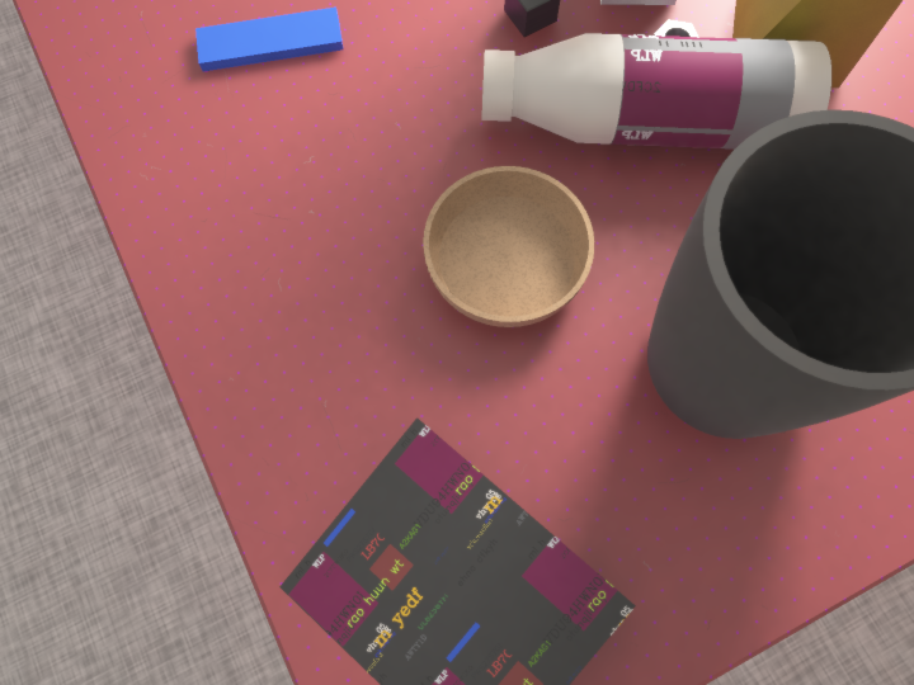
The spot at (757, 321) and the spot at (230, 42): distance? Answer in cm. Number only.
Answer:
28.9
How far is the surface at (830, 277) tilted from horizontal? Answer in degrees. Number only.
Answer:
84
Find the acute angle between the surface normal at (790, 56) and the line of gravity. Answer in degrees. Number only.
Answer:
8
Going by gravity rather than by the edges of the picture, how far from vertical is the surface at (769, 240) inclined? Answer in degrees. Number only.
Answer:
6
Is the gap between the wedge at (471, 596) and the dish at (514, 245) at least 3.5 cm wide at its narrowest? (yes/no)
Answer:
Yes
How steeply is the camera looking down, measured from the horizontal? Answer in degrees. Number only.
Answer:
72
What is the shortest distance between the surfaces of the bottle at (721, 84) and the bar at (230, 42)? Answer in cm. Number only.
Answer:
7.3
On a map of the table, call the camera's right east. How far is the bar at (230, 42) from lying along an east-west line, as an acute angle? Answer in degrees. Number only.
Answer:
10
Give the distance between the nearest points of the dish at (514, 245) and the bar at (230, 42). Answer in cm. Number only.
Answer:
10.1
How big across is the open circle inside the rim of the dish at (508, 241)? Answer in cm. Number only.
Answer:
6.8
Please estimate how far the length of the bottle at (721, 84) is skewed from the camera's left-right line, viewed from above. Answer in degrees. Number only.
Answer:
3
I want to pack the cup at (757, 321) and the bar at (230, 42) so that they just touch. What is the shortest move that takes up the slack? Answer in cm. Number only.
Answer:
19.7
